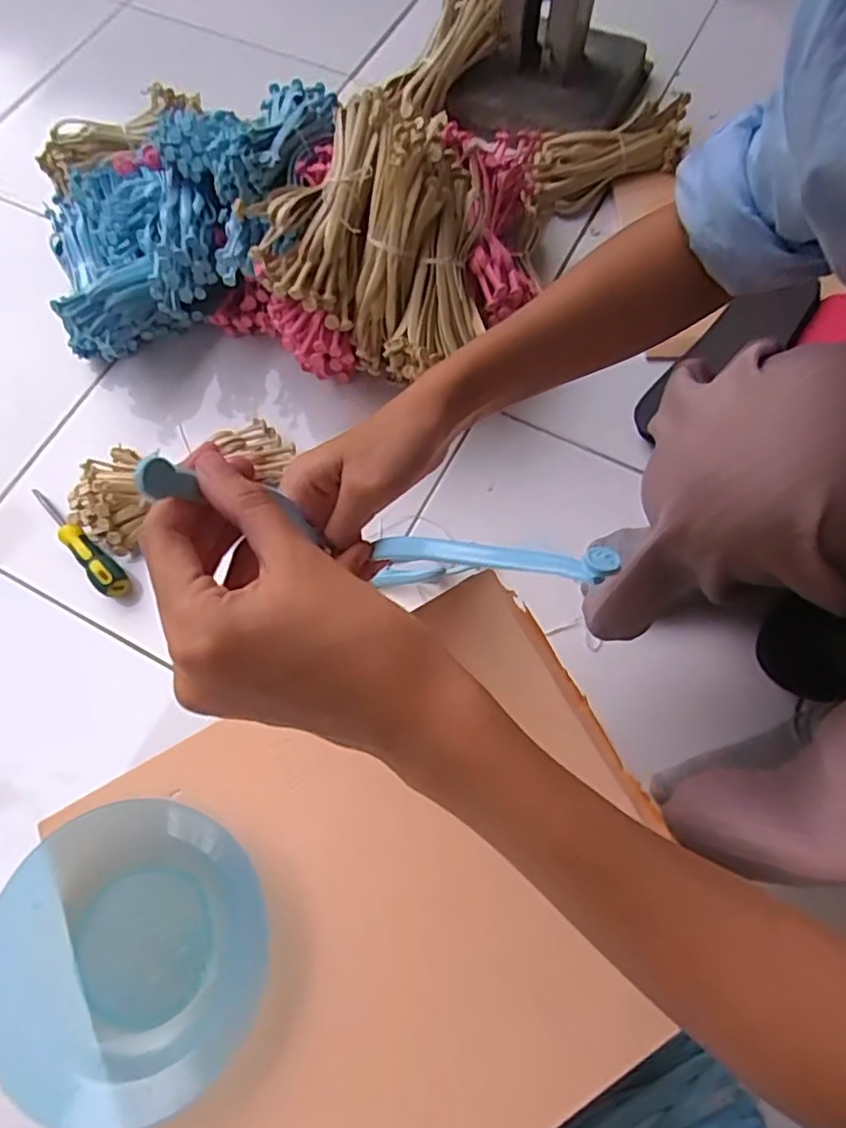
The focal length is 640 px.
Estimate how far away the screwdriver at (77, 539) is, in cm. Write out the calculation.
Opposite edges: (32, 490), (125, 597)
Real size across the view ≈ 14.3 cm
Size in pixels = √((125 - 32)² + (597 - 490)²) = 142 px
Depth = focal length · real size / size in pixels = 640 · 14.3 / 142 = 64.5 cm
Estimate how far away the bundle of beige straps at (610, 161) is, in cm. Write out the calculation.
Opposite edges: (534, 182), (690, 133)
Real size across the view ≈ 19.6 cm
Size in pixels = √((690 - 534)² + (182 - 133)²) = 164 px
Depth = focal length · real size / size in pixels = 640 · 19.6 / 164 = 76.5 cm
